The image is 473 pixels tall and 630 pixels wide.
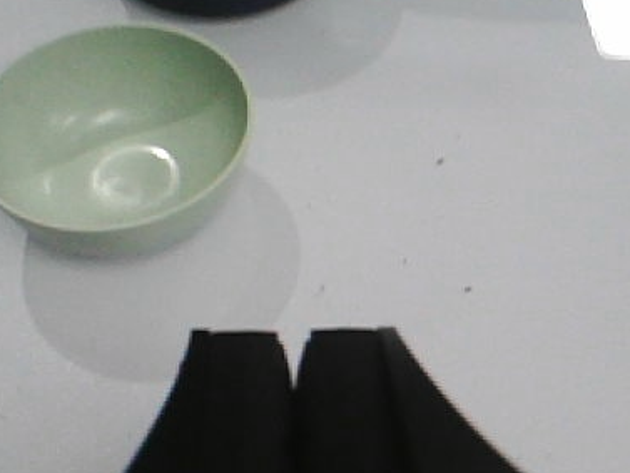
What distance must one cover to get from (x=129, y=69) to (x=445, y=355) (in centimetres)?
22.5

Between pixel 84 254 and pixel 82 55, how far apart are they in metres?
0.116

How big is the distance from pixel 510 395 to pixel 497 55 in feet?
0.720

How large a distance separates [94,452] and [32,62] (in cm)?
20.1

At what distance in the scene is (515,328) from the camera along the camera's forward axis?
397 mm

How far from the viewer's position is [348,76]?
1.605 ft

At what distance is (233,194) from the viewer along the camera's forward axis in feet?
1.433

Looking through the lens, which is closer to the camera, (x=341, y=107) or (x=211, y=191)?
(x=211, y=191)

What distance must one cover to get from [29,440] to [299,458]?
0.299 meters

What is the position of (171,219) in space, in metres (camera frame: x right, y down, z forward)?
(-0.064, -0.007, 0.366)

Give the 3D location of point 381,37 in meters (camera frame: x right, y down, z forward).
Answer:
(0.042, -0.124, 0.509)

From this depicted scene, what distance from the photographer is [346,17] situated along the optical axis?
20.40 inches

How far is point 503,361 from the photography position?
387 millimetres

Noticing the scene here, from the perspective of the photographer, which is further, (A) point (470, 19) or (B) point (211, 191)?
(A) point (470, 19)

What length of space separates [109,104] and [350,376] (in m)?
0.387

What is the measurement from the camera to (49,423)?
1.192 feet

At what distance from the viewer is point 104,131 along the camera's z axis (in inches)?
18.10

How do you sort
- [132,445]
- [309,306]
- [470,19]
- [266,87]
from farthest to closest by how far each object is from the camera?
[470,19]
[266,87]
[309,306]
[132,445]

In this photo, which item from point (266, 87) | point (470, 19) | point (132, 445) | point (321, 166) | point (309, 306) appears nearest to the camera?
point (132, 445)

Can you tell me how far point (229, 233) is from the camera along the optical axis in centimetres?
42.3

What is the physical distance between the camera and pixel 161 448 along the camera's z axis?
0.289 ft

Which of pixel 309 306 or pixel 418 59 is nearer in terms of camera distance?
pixel 309 306

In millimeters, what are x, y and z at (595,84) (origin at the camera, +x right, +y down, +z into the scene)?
(165, -90, 490)
